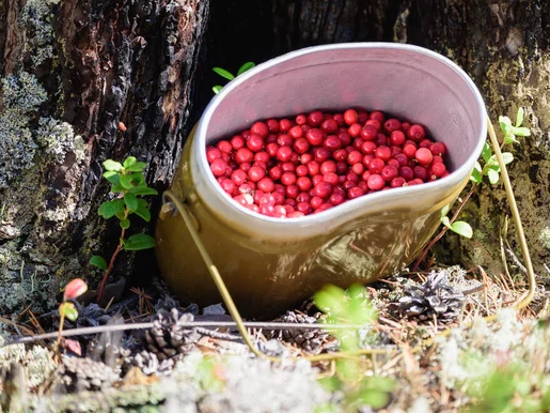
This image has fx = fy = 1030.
### Estimate how far from the lens the green plant sprig at (480, 176) is. Report lengths in centimeters. Digits only.
62.0

### Compute the depth of the pot rim in camera coordinates. Report lengths in centimeters. Digits only.
52.5

### how about the green leafy shoot at (125, 209), is it farther than 40cm from the camera
Answer yes or no.
Yes

### nearer the camera? the olive green metal pot or the surface at (458, 13)
olive green metal pot

### The pine cone at (431, 300) is less than 40cm from camera, true? Answer yes or no.
No

### What's the distance to the pile of red berry from the camera position, in centimeters? Digits only.
61.9

